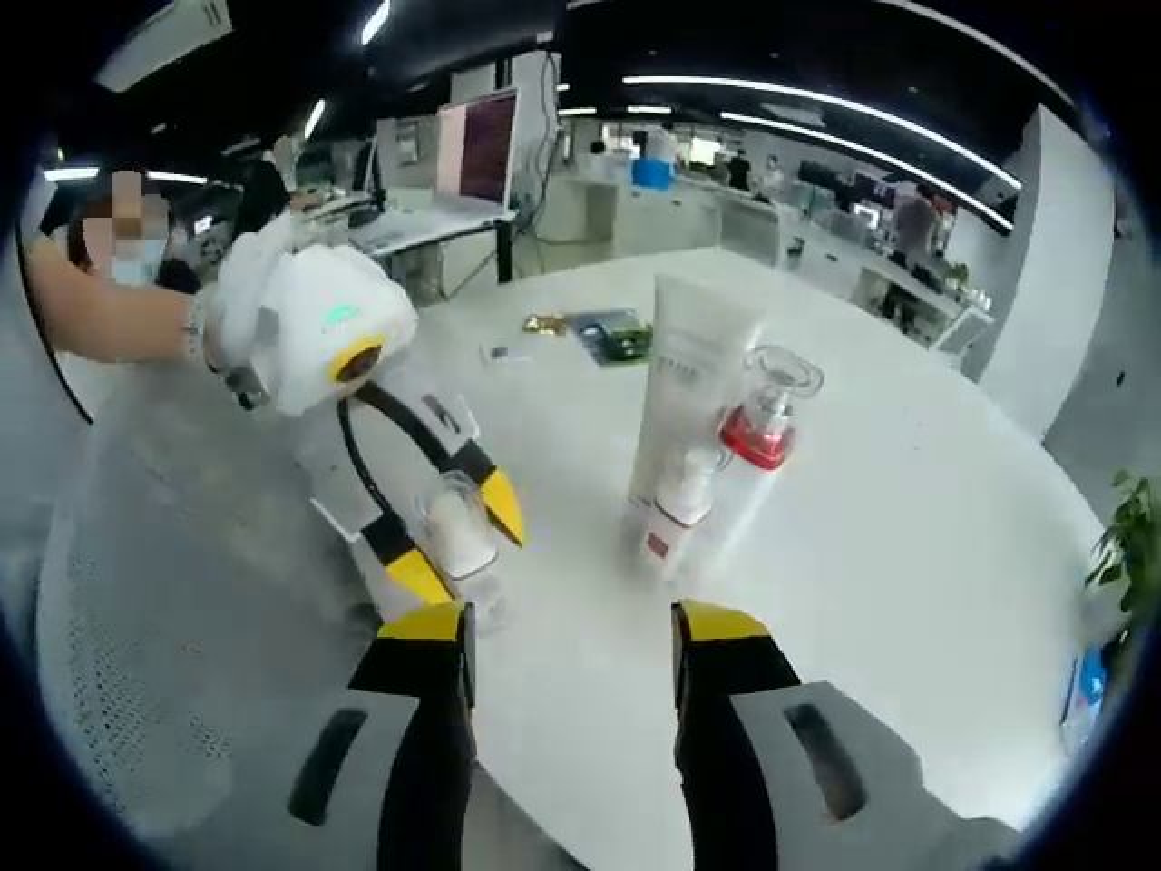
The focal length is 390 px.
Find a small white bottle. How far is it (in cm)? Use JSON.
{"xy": [682, 499], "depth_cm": 19.1}
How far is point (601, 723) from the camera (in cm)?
18.1
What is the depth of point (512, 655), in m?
0.212
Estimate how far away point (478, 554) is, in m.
0.159
